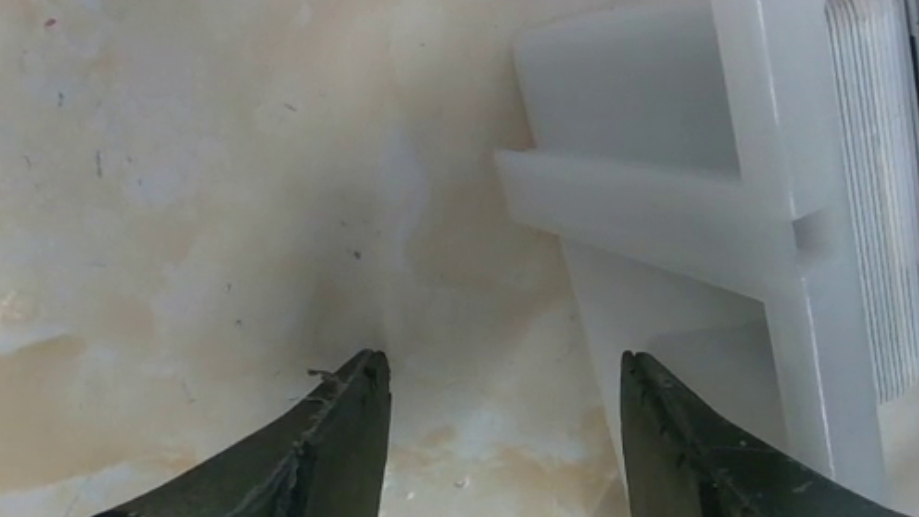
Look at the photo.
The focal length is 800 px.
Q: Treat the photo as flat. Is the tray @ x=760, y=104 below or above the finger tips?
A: above
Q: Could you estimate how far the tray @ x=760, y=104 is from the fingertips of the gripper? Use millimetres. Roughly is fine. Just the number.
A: 79
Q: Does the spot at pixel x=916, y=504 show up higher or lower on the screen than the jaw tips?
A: lower
